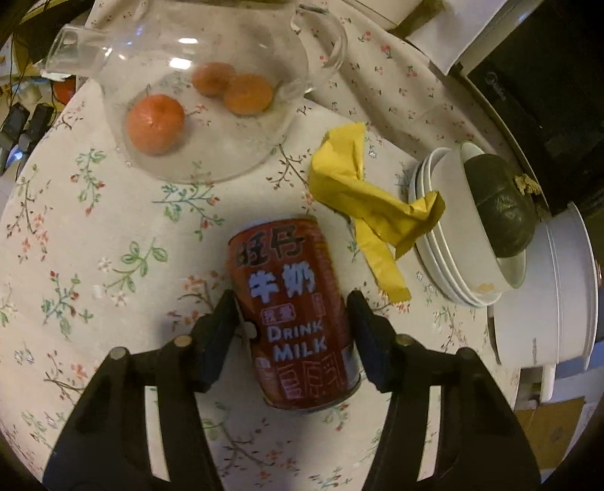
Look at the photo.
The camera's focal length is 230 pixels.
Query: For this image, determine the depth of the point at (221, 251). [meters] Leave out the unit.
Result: 0.129
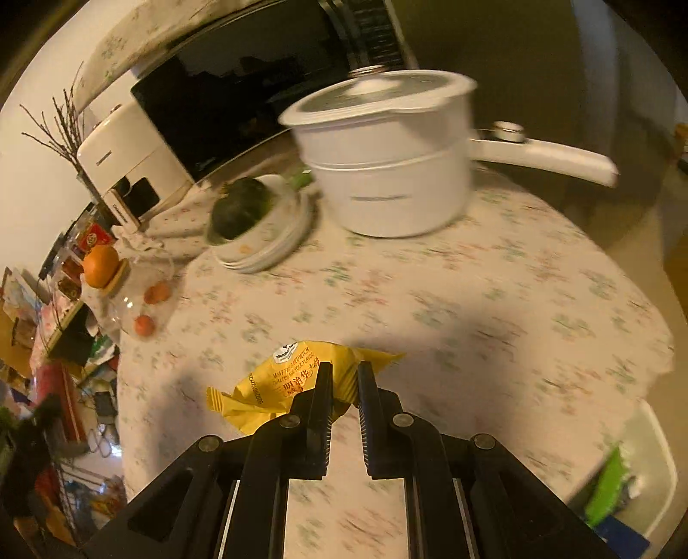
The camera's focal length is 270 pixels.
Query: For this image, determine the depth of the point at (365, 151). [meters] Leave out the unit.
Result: 0.221
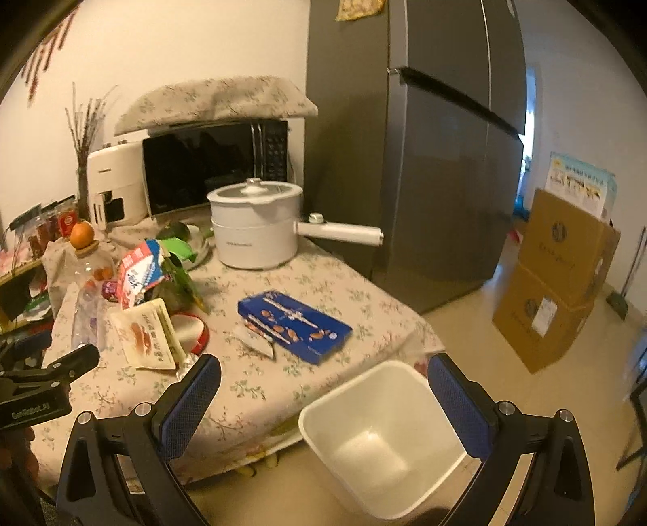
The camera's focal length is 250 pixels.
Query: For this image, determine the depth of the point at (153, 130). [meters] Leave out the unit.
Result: 0.467
